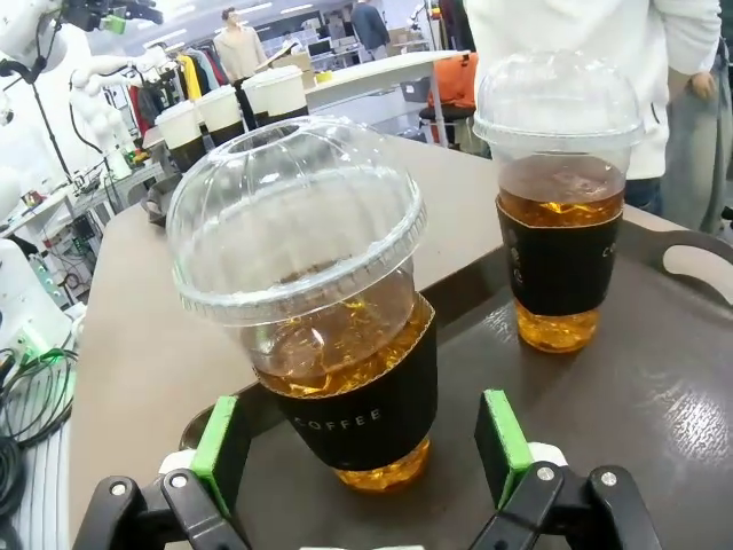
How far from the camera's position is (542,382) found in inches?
9.42

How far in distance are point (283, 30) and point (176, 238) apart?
22.688 ft

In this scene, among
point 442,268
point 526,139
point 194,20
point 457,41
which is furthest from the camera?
point 194,20

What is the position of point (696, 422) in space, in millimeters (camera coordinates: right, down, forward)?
(194, 80, 179)

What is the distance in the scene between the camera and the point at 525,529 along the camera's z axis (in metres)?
0.07

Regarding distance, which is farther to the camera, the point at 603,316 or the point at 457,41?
the point at 457,41

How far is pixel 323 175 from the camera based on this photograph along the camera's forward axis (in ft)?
0.40

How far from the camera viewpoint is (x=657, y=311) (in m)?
0.26

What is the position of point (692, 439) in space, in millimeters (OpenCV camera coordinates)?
(185, 87, 172)

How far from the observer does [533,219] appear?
0.657ft

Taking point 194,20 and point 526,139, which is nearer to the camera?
point 526,139

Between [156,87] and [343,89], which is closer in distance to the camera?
[343,89]

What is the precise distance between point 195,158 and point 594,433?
806 mm

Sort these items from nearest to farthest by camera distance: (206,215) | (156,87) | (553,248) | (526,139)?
(206,215) → (526,139) → (553,248) → (156,87)

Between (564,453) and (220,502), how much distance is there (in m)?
0.18

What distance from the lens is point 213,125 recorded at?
0.76 meters

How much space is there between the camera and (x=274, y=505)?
0.21m

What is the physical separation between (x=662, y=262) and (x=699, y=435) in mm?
163

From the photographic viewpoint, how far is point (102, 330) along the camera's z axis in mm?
425

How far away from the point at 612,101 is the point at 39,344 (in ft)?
3.05

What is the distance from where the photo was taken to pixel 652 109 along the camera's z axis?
1.453 feet

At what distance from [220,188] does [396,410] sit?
0.344 feet

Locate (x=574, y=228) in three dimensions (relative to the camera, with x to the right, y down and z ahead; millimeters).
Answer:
(103, -29, 187)
